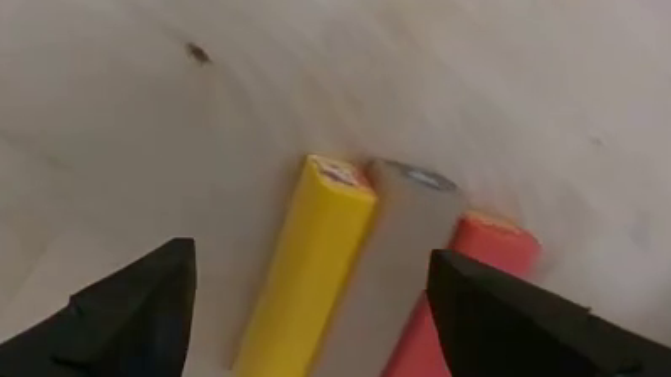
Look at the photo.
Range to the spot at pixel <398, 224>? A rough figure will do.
approximately 14 centimeters

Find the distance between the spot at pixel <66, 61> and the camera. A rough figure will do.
approximately 12 centimeters

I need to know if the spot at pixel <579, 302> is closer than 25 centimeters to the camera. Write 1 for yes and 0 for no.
1

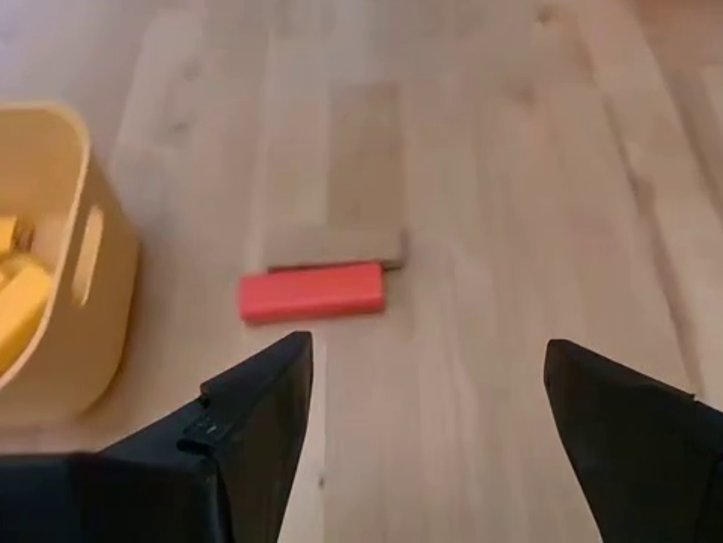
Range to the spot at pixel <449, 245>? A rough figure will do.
approximately 28 centimeters

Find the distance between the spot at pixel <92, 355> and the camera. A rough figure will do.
approximately 23 centimeters

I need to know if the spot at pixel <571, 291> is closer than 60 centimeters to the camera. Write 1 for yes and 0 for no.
1

